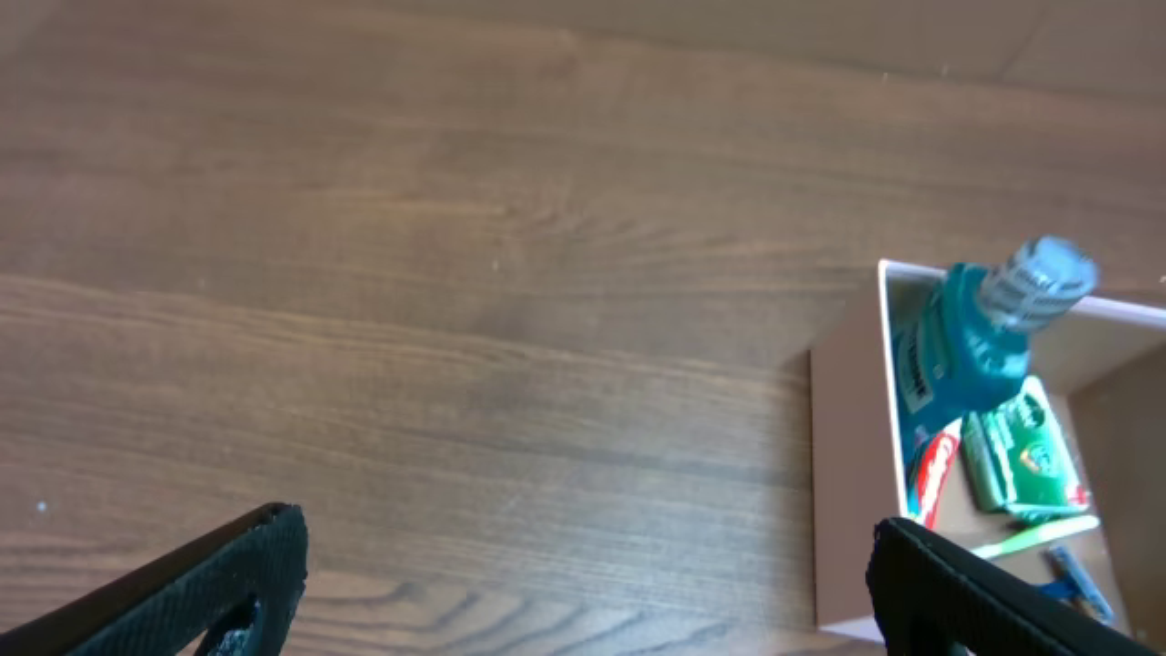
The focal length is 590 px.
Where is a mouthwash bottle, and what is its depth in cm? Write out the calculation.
Position in the image: (961, 345)
Edges: (928, 303), (1021, 387)
Size in pixels = sqrt((1021 - 928)^2 + (387 - 303)^2) = 125 px
Physical size: about 5.9 cm
Distance from the camera = focal length * physical size / size in pixels = 590 * 5.9 / 125 = 27.8 cm
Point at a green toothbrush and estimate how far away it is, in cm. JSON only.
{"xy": [1059, 529], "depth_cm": 36.3}
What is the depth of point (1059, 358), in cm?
37.4
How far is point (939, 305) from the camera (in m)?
0.301
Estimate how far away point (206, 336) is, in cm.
39.5
